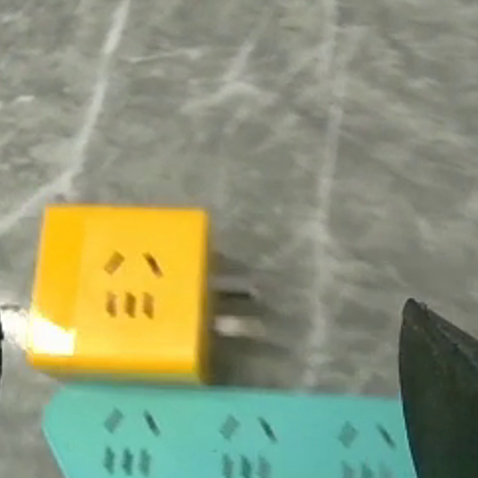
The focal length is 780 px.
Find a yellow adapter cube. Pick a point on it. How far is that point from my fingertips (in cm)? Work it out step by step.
Where the fingertips would meet: pixel (194, 323), depth ≈ 14.9 cm
Yellow adapter cube: pixel (121, 295), depth ≈ 26.7 cm
Forward = object depth - fingertip depth = 26.7 - 14.9 = 11.8 cm
Right of the fingertips ≈ -2.9 cm
Down from the fingertips ≈ 0.5 cm
Straight-line distance = √(forward² + right² + down²) = √(11.8² + (-2.9)² + 0.5²) = 12.2 cm
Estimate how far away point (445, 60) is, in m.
0.352
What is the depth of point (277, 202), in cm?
33.5
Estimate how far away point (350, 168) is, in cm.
33.8
